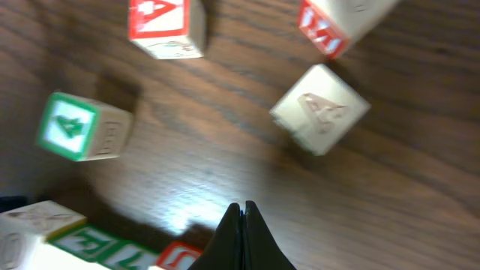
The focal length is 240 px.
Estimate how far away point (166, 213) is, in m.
0.146
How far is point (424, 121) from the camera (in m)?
0.127
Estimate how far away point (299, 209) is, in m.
0.135
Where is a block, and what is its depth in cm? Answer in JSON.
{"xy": [320, 108], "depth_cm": 10.7}
